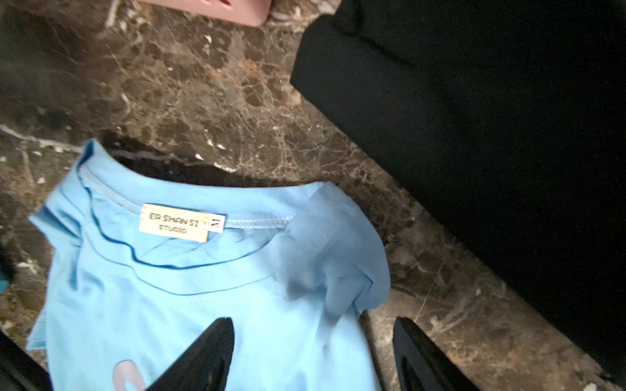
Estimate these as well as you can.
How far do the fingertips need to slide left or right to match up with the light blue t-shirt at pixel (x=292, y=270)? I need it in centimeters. 1.1 centimeters left
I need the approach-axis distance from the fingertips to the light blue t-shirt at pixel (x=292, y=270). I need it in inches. 1.3 inches
